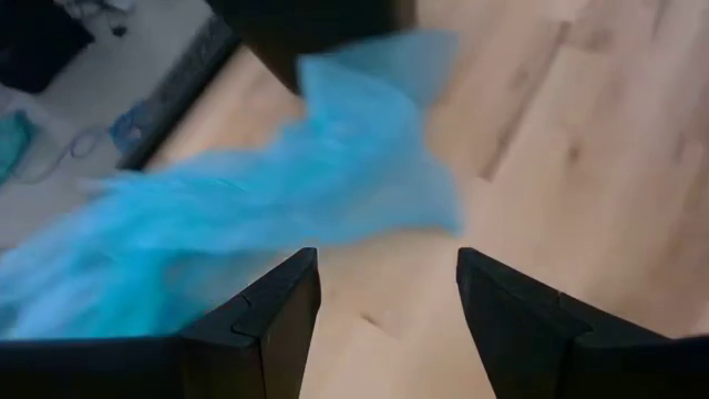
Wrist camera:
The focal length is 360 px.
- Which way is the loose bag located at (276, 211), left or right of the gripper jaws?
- left
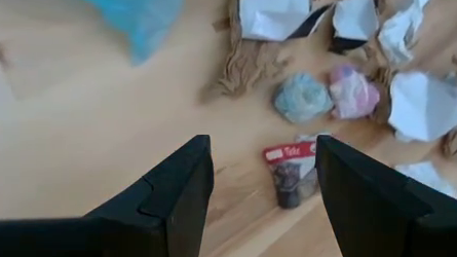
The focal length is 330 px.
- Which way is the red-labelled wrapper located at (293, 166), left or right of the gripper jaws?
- right
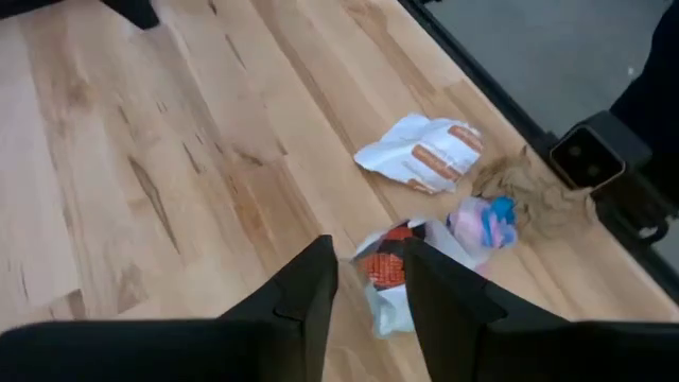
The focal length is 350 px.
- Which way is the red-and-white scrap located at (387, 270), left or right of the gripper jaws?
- right
